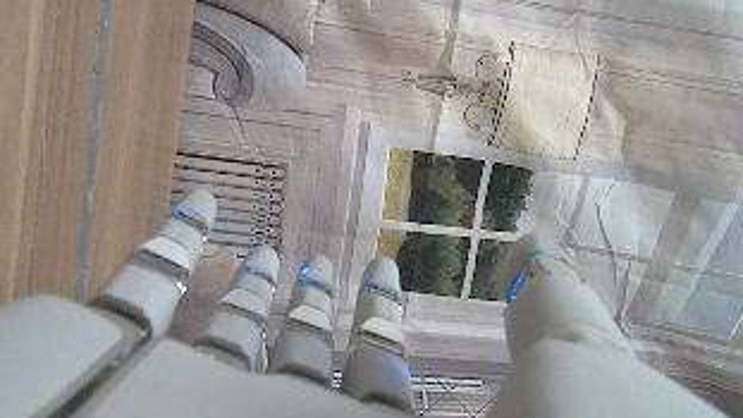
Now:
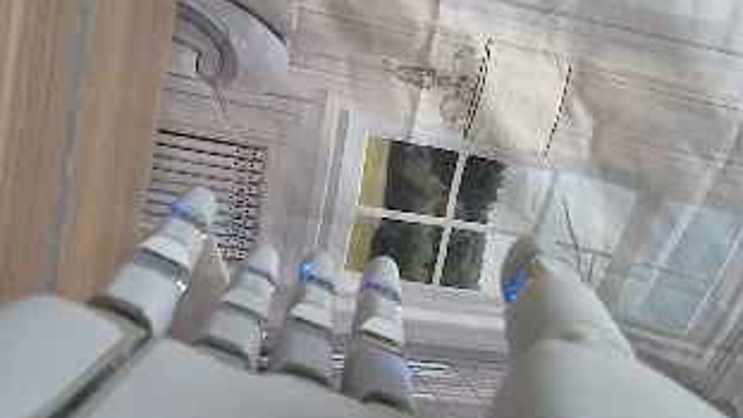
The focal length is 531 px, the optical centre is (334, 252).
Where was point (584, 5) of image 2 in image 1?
[609, 3]
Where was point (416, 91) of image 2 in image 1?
[438, 100]
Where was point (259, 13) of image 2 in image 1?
[274, 29]
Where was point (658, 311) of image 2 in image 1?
[700, 316]
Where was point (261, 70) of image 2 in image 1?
[279, 87]
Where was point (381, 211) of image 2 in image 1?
[405, 224]
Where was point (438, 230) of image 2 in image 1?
[465, 241]
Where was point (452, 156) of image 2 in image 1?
[478, 165]
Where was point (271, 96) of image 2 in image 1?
[289, 113]
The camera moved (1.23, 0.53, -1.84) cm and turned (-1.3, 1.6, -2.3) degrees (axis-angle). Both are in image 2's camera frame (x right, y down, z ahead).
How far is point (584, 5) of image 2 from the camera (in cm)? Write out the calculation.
Match in image 1: (609, 3)
Lens distortion: small, but non-square pixels can throw off triangulation
Depth by eye: about 61.0 cm
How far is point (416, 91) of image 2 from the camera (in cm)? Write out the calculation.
Match in image 1: (438, 100)
Lens distortion: small, but non-square pixels can throw off triangulation
Depth by eye: about 64.1 cm
